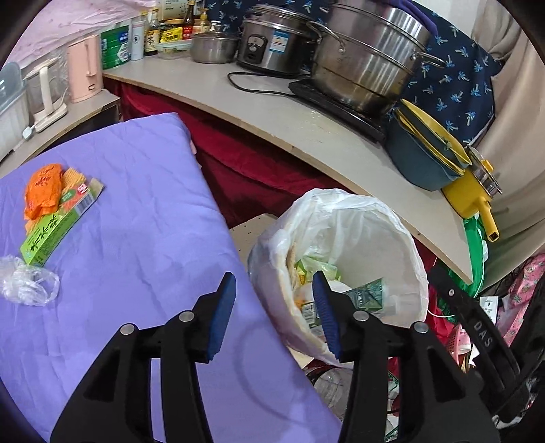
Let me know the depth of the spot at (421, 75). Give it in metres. Around 0.51 metres.
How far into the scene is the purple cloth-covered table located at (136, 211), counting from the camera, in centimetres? I'd say 24 centimetres.
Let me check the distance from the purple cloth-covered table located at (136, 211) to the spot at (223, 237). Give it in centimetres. approx 13 centimetres
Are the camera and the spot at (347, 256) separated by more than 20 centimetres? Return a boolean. True
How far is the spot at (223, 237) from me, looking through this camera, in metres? Around 0.26 metres.
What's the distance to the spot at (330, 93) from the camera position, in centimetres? It's about 45 centimetres away.
